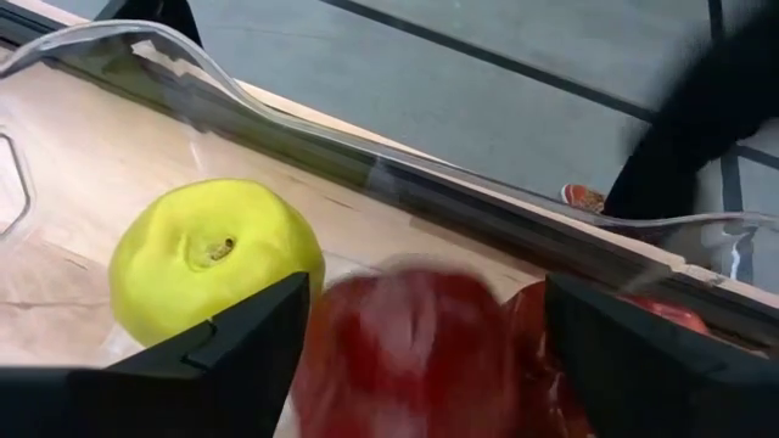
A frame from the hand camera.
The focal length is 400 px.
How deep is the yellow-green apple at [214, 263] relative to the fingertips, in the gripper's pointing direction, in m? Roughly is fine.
~0.02 metres
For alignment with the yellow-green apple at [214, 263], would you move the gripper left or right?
Left
